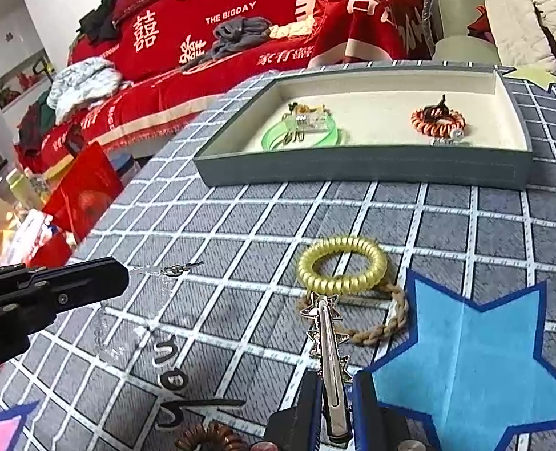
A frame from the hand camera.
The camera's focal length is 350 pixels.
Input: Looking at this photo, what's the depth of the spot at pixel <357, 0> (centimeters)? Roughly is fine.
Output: roughly 87cm
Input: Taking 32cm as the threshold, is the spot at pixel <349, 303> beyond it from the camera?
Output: no
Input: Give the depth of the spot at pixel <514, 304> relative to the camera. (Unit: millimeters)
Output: roughly 158mm
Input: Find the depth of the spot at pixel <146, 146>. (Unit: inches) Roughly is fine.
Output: roughly 64in
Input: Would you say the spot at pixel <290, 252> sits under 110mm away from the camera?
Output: no
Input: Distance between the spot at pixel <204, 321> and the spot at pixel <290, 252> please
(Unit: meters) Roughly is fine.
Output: roughly 0.07m
